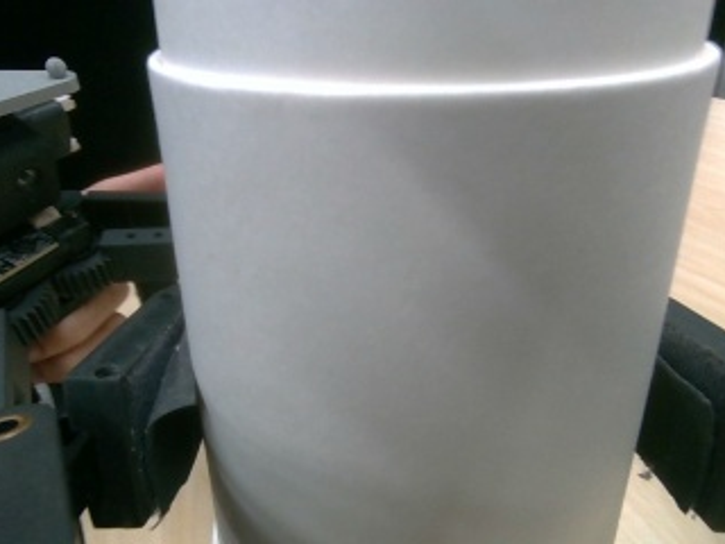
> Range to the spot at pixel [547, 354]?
It's 52 mm away.
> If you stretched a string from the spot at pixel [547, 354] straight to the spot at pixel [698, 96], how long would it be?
Straight line: 29 mm.
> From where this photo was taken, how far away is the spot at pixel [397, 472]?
Its depth is about 57 mm.
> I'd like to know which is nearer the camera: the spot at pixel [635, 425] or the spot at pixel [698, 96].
Closer: the spot at pixel [698, 96]
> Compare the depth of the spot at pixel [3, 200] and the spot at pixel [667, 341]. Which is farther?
The spot at pixel [3, 200] is the more distant one.
